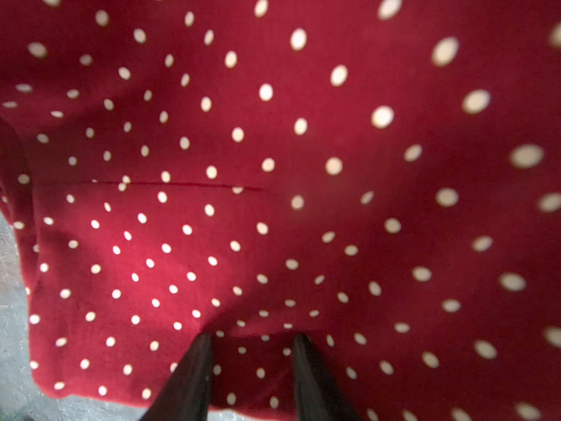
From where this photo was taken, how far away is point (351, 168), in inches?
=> 2.7 inches
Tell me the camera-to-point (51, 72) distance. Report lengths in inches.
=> 3.2 inches
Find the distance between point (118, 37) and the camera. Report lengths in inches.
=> 3.1 inches
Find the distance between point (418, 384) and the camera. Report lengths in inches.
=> 2.9 inches
